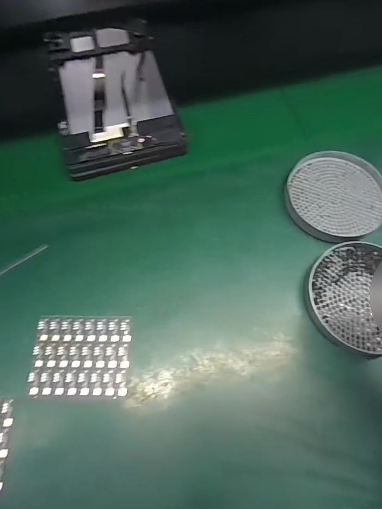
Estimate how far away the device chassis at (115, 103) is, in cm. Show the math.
Edge pixels: (98, 28), (129, 169)
True span: about 19.5 cm
Span in the image = sqrt((129 - 98)^2 + (169 - 28)^2) = 144 px
Focal length: about 330 px
Depth = focal length * true span / span in the image = 330 * 19.5 / 144 = 44.7 cm
